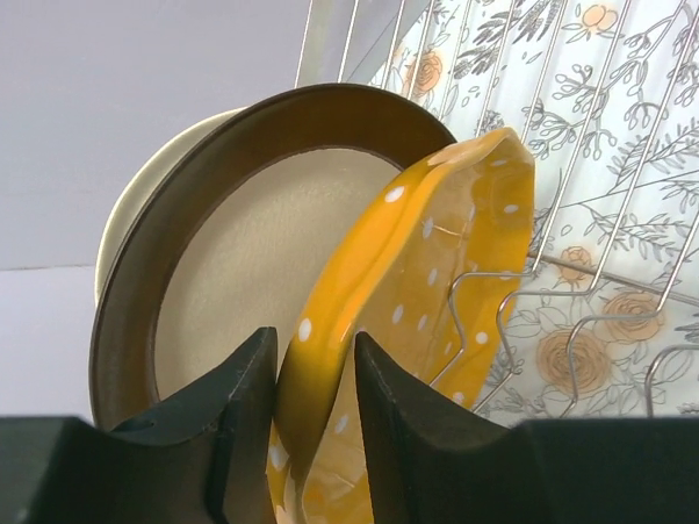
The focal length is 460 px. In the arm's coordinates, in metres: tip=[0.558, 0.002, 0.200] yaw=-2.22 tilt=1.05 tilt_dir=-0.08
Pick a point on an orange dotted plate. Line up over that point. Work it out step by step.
Orange dotted plate: at (455, 215)
Spot straight below the gripper: (493, 304)
Offset right in the image ≈ -0.002 m
Offset up in the image ≈ 0.046 m
Image right, in the arm's axes = (cos(yaw), sin(yaw)) = (cos(-2.22), sin(-2.22)) = (-0.605, -0.797)
Image up, in the arm's axes = (-sin(yaw), cos(yaw)) = (0.797, -0.605)
Move = offset right × image right + offset up × image up = -0.002 × (-0.605, -0.797) + 0.046 × (0.797, -0.605) = (0.038, -0.026) m
Goal = tip + move = (0.558, 0.002) + (0.038, -0.026) = (0.596, -0.024) m
Distance to move = √(0.038² + (-0.026)²) = 0.046 m
Already lined up (within 0.02 m)? 0.046 ≥ 0.02, so no
